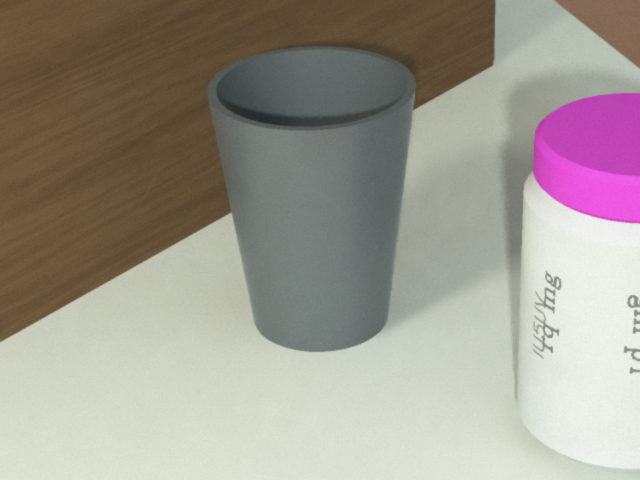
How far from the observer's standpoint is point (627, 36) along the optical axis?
2.915m

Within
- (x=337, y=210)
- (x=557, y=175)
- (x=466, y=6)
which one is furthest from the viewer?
(x=466, y=6)

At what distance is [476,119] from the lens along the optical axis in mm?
716

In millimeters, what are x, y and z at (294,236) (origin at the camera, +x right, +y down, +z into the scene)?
(-9, -1, 523)

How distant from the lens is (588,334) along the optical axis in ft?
1.505

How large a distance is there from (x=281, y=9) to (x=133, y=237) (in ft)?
0.369

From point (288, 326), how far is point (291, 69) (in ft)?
0.303

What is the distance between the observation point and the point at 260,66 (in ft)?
1.813

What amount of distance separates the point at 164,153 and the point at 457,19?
0.638 ft

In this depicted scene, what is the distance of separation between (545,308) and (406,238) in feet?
0.520

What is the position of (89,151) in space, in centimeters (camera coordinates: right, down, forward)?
(-8.5, -3.3, 57.1)

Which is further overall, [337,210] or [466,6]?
[466,6]

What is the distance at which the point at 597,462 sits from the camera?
18.86 inches

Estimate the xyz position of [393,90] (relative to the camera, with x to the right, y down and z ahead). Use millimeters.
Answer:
(26, -52, 544)

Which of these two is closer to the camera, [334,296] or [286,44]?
[334,296]

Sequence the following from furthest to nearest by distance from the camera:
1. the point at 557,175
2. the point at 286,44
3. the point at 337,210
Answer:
the point at 286,44 → the point at 337,210 → the point at 557,175

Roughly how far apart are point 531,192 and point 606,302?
4.1 centimetres

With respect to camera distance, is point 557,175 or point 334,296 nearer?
point 557,175

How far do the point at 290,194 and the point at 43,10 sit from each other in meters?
0.109

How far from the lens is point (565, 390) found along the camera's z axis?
47.3 centimetres

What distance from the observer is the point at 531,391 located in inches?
19.22

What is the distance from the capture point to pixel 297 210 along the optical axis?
516 millimetres

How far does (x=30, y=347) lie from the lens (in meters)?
0.560
